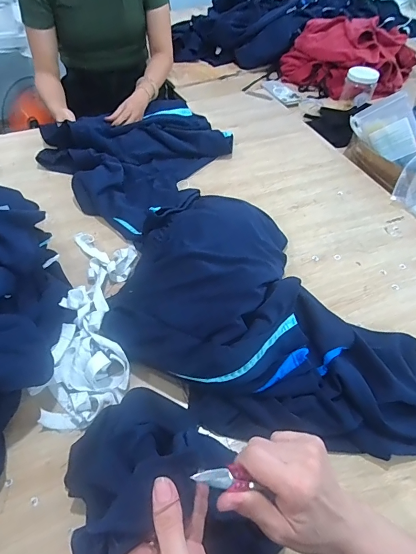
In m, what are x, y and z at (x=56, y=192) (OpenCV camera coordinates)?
(-0.351, -0.197, 0.851)

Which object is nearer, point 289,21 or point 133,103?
point 133,103

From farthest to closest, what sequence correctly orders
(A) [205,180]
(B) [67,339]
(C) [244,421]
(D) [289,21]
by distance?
(D) [289,21]
(A) [205,180]
(B) [67,339]
(C) [244,421]

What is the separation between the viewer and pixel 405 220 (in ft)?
2.681

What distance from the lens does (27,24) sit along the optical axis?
3.310 feet

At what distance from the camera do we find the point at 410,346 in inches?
23.07

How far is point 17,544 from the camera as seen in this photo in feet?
1.460

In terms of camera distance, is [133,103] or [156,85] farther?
[156,85]

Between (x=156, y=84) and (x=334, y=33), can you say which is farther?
(x=334, y=33)

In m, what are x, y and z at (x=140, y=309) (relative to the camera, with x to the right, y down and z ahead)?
(-0.100, 0.049, 0.553)

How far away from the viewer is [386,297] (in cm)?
68.1

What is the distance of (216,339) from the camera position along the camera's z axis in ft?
1.686

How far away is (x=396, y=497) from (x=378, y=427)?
81mm

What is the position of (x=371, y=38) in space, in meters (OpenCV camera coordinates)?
(0.534, -0.781, 1.215)

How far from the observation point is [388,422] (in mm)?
501

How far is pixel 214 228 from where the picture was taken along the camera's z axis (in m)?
0.618

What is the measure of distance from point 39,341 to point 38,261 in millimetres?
159

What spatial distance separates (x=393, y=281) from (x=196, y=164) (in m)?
0.527

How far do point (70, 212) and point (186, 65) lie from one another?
3.014 ft

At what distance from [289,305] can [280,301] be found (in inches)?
1.04

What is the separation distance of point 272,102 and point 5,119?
1459 mm

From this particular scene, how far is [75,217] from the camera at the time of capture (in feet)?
2.657

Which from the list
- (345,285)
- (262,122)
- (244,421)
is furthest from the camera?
(262,122)
